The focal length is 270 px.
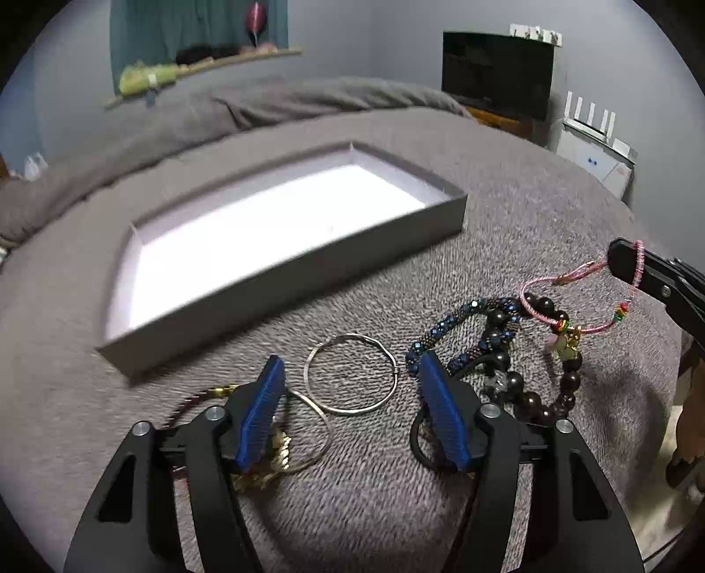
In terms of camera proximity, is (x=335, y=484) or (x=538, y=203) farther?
(x=538, y=203)

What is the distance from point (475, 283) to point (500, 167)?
0.284 m

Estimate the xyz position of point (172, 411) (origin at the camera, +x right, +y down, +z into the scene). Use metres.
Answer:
(-0.102, 0.068, 0.119)

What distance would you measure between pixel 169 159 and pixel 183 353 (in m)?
0.605

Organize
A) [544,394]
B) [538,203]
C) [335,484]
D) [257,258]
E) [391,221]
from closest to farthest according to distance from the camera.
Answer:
[335,484] < [544,394] < [391,221] < [257,258] < [538,203]

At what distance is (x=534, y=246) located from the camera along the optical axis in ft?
0.654

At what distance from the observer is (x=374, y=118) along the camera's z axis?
1.881ft

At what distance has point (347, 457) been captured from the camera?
10.3 cm

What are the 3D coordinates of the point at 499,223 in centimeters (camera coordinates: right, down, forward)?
(14.0, -6.5, 22.6)

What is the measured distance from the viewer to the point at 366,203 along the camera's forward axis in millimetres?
253

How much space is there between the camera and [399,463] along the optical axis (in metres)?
0.099

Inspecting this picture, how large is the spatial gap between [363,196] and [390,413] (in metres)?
0.212

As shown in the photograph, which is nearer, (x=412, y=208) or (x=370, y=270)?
(x=370, y=270)

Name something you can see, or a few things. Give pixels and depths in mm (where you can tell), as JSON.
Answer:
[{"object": "grey bedspread", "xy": [507, 229], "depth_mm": 217}, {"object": "shallow grey box", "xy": [287, 265], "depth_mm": 144}, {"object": "television", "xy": [498, 73]}, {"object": "window shelf", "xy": [203, 66]}]

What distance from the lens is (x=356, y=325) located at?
0.156 metres

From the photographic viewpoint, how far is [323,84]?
600 millimetres

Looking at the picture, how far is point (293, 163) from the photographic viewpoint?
289 mm

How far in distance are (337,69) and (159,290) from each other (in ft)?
8.221
